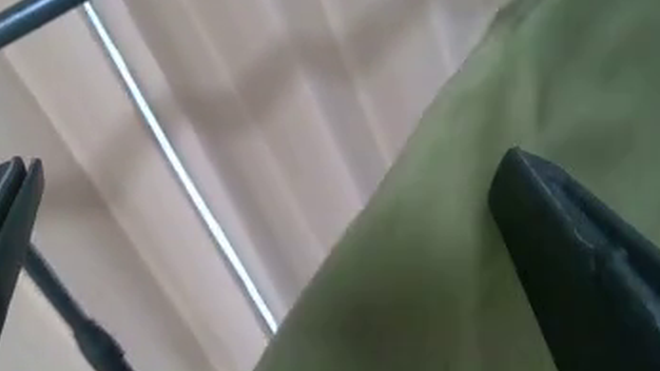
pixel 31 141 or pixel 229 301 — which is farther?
pixel 229 301

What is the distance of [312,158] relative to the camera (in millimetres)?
757

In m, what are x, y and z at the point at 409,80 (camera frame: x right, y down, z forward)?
(0.090, -0.125, 0.758)

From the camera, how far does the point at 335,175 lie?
2.567 feet

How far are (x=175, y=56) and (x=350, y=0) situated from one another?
0.649ft

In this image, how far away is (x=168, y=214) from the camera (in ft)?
2.317

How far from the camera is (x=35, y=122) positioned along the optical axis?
1.969 ft

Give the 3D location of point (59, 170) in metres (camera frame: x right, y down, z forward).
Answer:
(-0.297, -0.018, 0.638)

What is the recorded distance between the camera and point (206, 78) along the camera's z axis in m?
0.651

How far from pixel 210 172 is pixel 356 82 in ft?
0.651

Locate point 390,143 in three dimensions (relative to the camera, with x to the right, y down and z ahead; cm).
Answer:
(7.1, -5.3, 79.5)

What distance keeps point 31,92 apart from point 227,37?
0.689 feet

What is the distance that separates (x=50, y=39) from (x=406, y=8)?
0.385 metres

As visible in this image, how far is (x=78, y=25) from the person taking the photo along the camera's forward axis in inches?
22.26

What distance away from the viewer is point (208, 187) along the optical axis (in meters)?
0.710

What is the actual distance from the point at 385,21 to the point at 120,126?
31.4 cm

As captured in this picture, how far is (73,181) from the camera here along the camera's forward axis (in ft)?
2.129

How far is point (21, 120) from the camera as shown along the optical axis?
0.594 meters

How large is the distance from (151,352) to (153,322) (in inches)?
2.08
